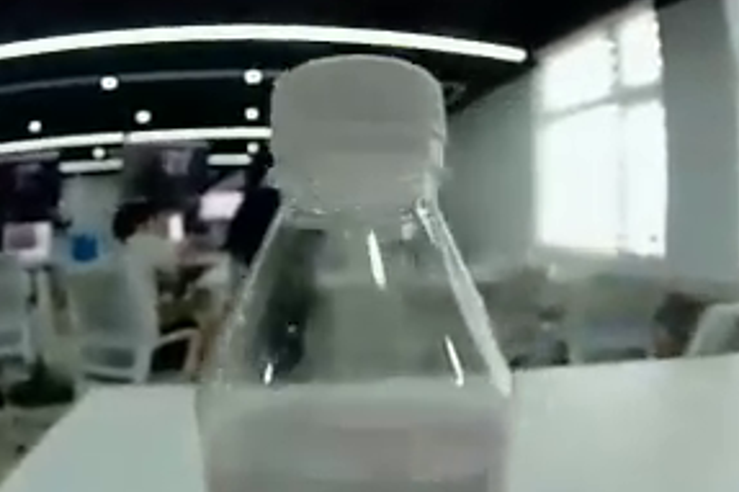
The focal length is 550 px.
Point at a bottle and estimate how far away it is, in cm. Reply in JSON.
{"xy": [356, 395], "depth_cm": 7.7}
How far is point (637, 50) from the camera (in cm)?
299.2
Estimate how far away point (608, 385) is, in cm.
102.6
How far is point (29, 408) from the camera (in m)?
2.77
